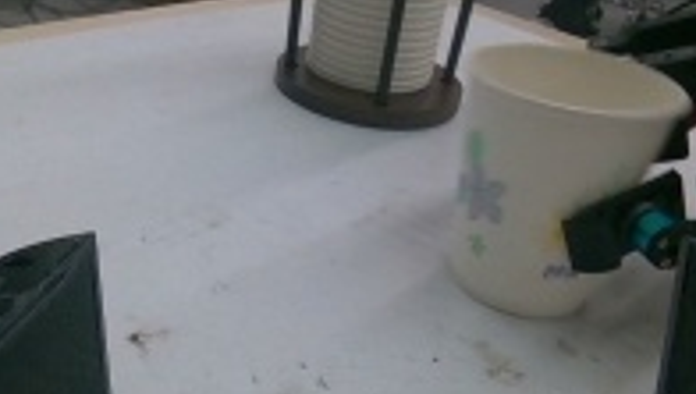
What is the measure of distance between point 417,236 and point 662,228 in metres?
0.10

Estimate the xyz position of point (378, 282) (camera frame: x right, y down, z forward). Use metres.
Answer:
(0.011, 0.032, 0.283)

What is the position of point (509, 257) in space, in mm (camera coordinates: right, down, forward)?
(56, 21, 270)

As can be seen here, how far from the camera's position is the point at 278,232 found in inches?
11.92

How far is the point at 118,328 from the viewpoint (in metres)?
0.23

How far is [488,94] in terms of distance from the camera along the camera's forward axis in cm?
25.5

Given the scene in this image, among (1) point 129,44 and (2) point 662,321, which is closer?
(2) point 662,321

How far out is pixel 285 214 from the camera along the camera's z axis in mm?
315

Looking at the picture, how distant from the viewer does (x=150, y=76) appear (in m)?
0.42

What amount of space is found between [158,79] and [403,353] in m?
0.24

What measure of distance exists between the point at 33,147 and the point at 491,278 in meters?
0.20

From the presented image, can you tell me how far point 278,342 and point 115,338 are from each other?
0.05 metres

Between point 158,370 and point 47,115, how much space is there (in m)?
0.18

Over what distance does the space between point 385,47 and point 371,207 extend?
102 mm

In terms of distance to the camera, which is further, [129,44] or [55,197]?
[129,44]

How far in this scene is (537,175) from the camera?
252 mm

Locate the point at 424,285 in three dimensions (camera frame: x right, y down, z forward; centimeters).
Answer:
(2.8, 3.3, 28.7)

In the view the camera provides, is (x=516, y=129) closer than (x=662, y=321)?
Yes

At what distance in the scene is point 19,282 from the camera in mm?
85

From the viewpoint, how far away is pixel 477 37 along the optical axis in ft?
1.99

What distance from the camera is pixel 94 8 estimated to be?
256.5cm

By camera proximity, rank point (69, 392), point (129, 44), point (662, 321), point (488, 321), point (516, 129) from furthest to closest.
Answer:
point (129, 44) > point (662, 321) > point (488, 321) > point (516, 129) > point (69, 392)

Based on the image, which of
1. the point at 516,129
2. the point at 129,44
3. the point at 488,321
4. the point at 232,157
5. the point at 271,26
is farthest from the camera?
the point at 271,26
